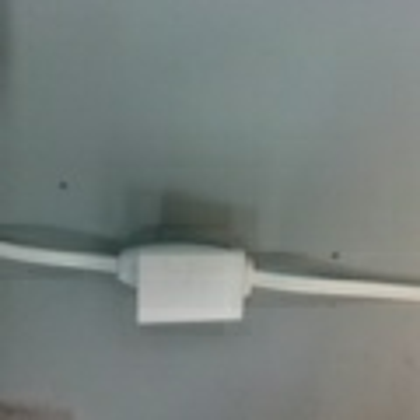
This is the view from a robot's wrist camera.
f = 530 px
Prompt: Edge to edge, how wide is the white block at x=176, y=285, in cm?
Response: 3.0 cm

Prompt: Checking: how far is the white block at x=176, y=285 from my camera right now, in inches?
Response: 8.4 in

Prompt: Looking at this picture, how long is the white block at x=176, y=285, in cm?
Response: 4.2 cm

